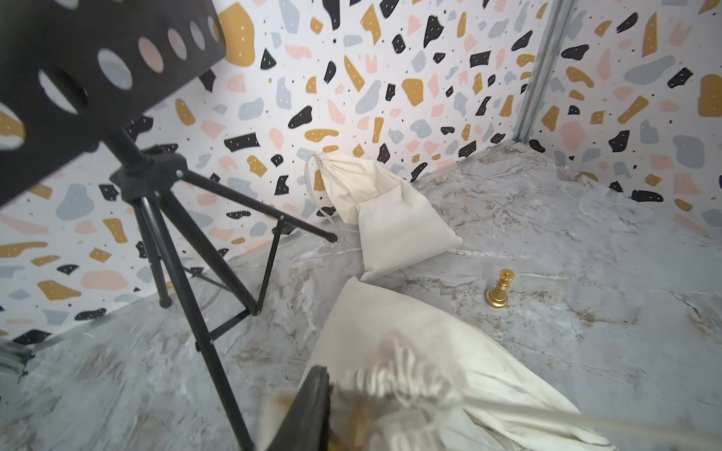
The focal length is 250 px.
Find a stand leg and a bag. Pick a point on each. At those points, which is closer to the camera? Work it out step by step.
Stand leg: pixel (151, 215), depth: about 21.7 cm
Bag: pixel (404, 232), depth: about 41.5 cm
Depths: 21.7 < 41.5
Closer to the camera: stand leg
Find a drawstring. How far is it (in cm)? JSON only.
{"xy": [309, 190], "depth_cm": 51.7}
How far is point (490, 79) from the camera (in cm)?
57.1
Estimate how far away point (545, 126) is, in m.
0.617
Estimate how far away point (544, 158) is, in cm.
60.9
